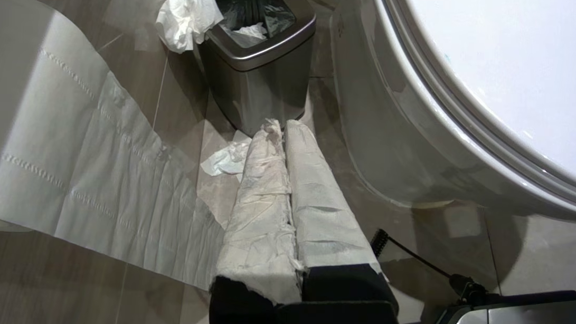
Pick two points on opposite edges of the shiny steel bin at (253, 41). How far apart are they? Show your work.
Actual size ≈ 22.0 cm
Edge pixels: (200, 61), (315, 20)
Apparent size = √((315 - 200)² + (61 - 20)²) = 122 px
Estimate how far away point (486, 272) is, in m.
0.64
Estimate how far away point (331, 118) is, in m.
0.83
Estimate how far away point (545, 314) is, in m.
0.40
